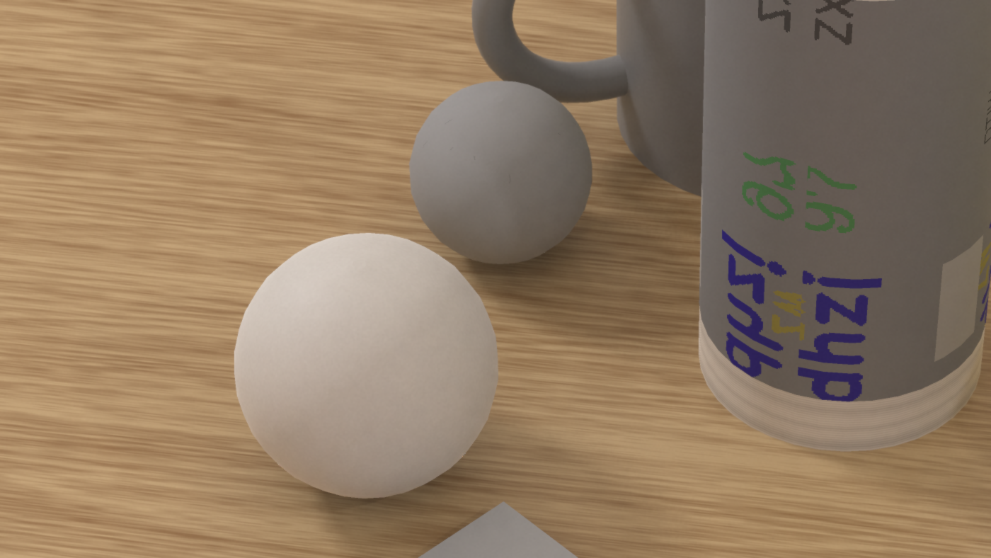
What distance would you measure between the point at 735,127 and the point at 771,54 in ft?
0.08

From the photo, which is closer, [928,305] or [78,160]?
[928,305]

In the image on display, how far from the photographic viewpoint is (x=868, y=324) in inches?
26.27

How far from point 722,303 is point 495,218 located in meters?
0.06

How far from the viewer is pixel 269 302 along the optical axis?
25.95 inches

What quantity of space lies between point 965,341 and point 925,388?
14 millimetres

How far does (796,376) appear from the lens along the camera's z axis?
680 mm

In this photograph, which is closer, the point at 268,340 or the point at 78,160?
the point at 268,340

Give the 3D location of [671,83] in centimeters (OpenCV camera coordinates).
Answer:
(4.2, -4.6, 74.5)

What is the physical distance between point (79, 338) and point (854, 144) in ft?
0.64

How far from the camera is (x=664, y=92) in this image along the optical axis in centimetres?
74.8

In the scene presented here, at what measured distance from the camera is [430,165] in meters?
0.72

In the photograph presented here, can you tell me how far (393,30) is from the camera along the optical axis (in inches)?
32.10

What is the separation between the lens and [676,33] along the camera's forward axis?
0.73 meters

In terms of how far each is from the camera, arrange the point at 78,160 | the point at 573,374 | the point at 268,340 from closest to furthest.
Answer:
the point at 268,340 → the point at 573,374 → the point at 78,160

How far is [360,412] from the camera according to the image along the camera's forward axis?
2.125ft

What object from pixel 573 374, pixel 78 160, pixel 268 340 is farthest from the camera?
pixel 78 160

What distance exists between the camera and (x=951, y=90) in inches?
24.88

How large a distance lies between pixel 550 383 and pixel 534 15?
0.14 meters

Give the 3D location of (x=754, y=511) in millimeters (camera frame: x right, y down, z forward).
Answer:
(56, 50, 678)

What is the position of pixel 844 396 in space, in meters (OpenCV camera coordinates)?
(0.076, 0.025, 0.681)

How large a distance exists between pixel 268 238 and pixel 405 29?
89 mm
